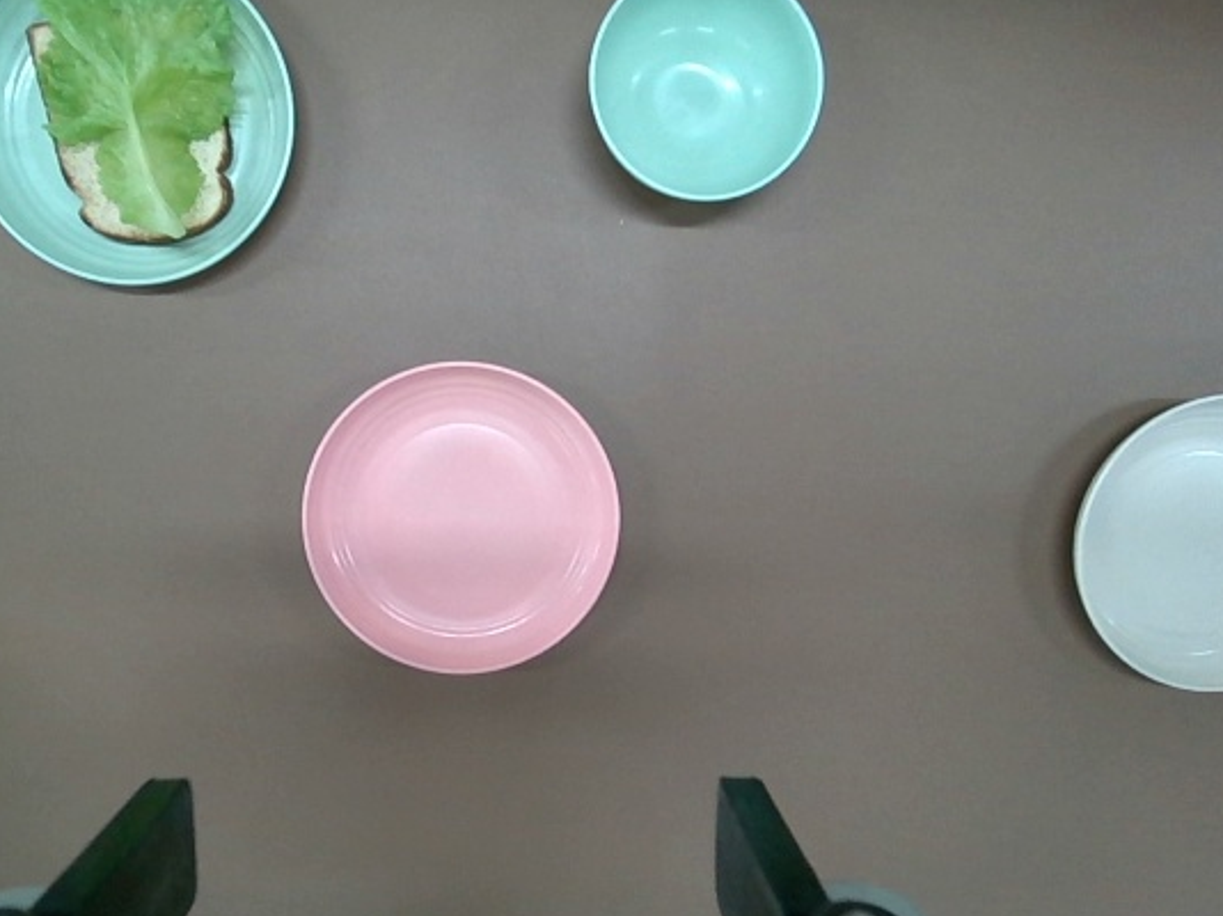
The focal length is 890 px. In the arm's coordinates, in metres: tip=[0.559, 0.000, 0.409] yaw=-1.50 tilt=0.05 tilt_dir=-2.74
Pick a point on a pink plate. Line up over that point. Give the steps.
Pink plate: at (463, 493)
Where the gripper would land: (487, 472)
Offset right in the image ~ -0.016 m
Offset up in the image ~ -0.013 m
Image right, in the arm's axes = (cos(yaw), sin(yaw)) = (cos(-1.50), sin(-1.50)) = (0.071, -0.997)
Image up, in the arm's axes = (-sin(yaw), cos(yaw)) = (0.997, 0.071)
Move = offset right * image right + offset up * image up = -0.016 * (0.071, -0.997) + (-0.013) * (0.997, 0.071) = (-0.014, 0.015) m
Goal = tip + move = (0.559, 0.000) + (-0.014, 0.015) = (0.545, 0.015) m
Distance to move = sqrt((-0.014)**2 + 0.015**2) = 0.021 m
Lined up before moving (within 0.02 m)? 0.021 >= 0.02, so no
